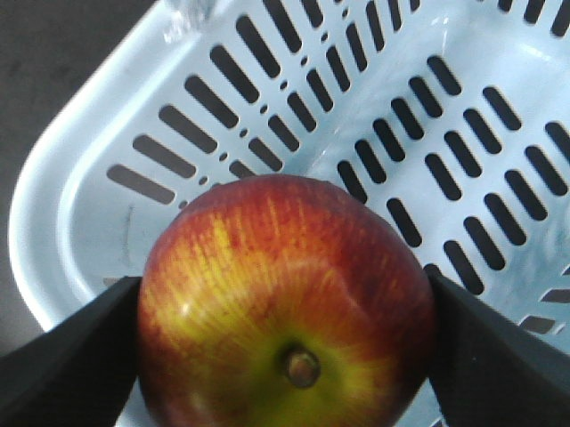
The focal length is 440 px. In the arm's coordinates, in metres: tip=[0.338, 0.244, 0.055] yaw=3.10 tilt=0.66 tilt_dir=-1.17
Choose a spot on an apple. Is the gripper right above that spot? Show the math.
Apple: at (285, 302)
Where the gripper would land: (283, 316)
Gap right in the image ≈ 0.011 m
Gap up in the image ≈ 0.004 m
Image right, in the arm's axes = (cos(yaw), sin(yaw)) = (cos(3.10), sin(3.10)) = (-0.999, 0.042)
Image up, in the arm's axes = (-sin(yaw), cos(yaw)) = (-0.042, -0.999)
Move = gap right × image right + gap up × image up = 0.011 × (-0.999, 0.042) + 0.004 × (-0.042, -0.999) = (-0.011, -0.004) m
Goal = tip + move = (0.338, 0.244) + (-0.011, -0.004) = (0.327, 0.240) m
Distance to move = √((-0.011)² + (-0.004)²) = 0.012 m
Lined up (within 0.02 m)? 0.012 < 0.02, so yes
